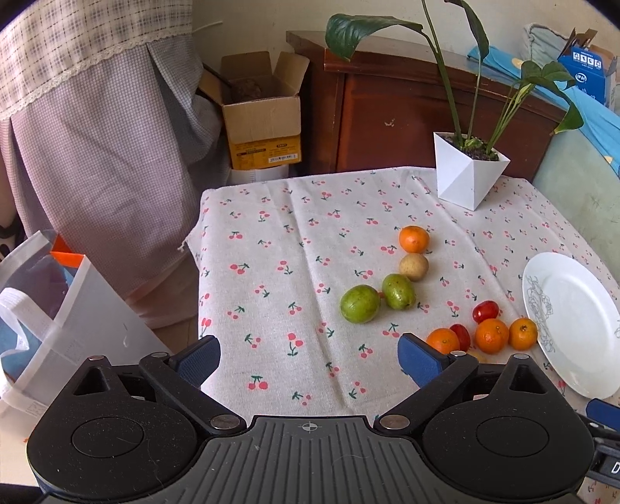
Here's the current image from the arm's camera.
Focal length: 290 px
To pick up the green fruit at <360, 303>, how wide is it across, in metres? Approx. 0.033 metres
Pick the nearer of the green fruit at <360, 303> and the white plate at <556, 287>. The green fruit
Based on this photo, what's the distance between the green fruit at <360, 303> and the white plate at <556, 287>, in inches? Approx. 10.6 inches
